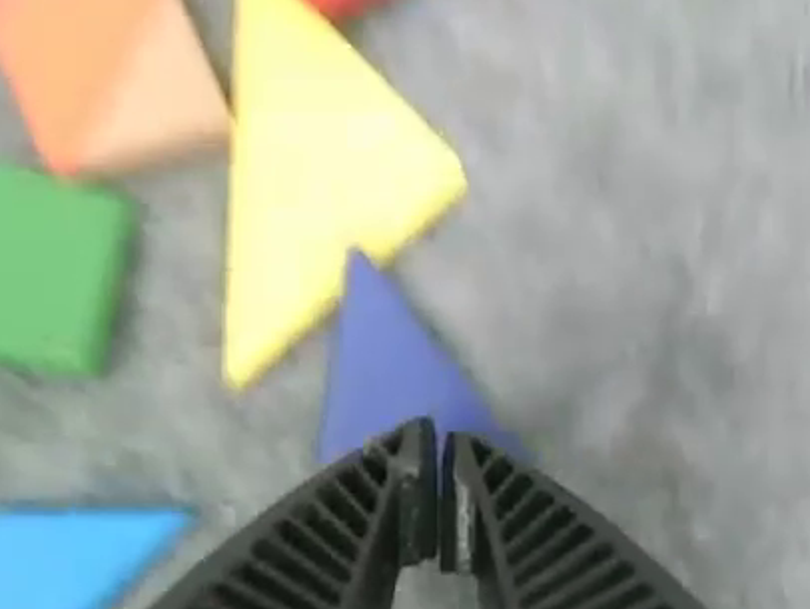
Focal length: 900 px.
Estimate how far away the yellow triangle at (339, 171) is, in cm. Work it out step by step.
Real size: about 4.8 cm
Edges: (231, 168), (464, 176)
Apparent size = sqrt((464 - 231)^2 + (176 - 168)^2) = 233 px
Depth = focal length * real size / apparent size = 900 * 4.8 / 233 = 18.5 cm
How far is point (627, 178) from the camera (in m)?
0.219
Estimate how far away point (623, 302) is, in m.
0.208
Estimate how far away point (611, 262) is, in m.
0.210
